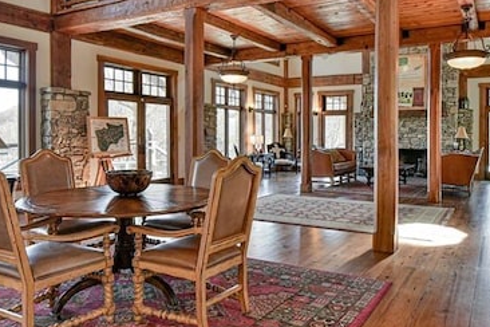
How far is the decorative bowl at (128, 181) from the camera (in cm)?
292.8
